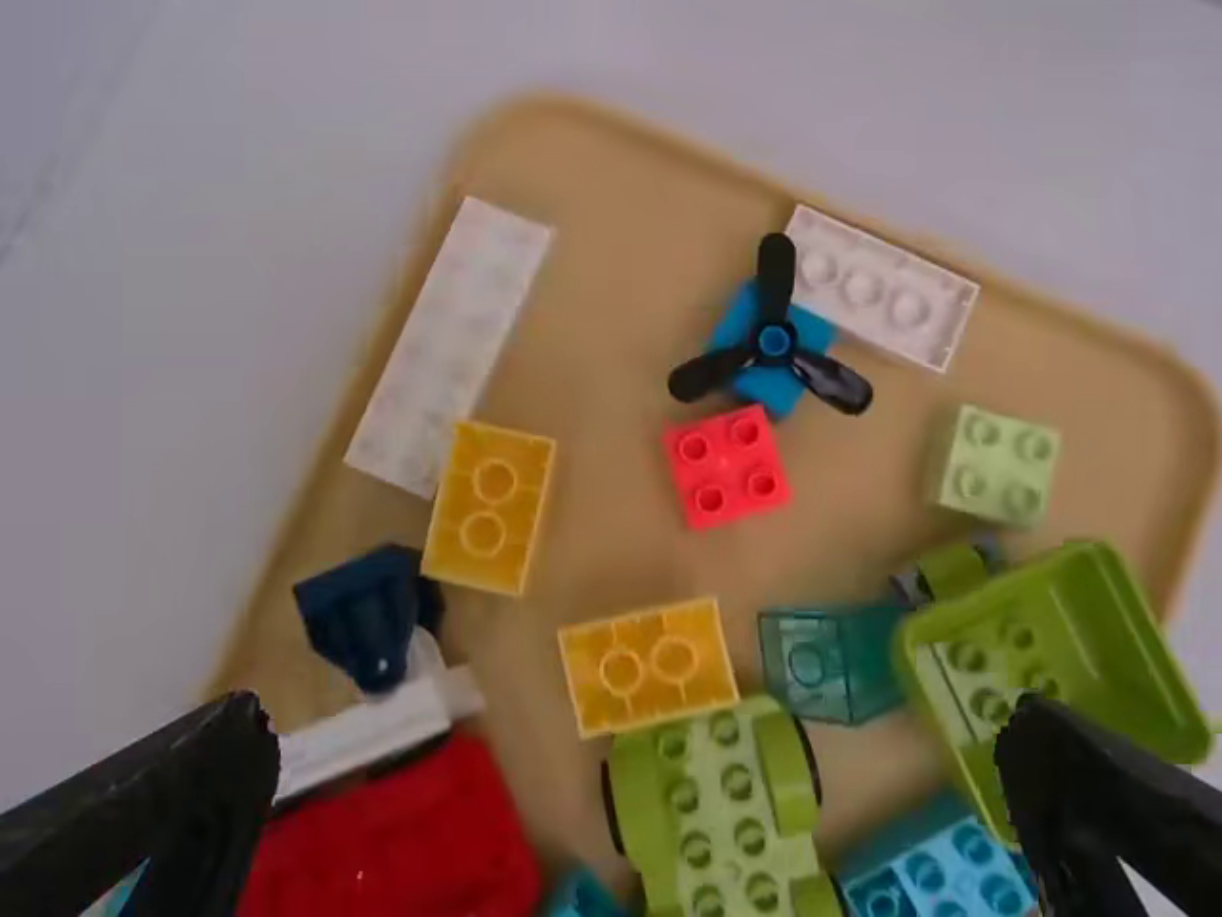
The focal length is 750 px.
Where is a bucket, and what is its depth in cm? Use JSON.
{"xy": [1070, 640], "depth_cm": 21.8}
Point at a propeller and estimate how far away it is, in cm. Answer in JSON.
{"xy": [776, 342], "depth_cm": 22.4}
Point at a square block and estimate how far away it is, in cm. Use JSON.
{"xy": [728, 467], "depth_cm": 22.7}
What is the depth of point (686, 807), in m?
0.216
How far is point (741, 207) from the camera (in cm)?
25.4
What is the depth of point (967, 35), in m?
0.259
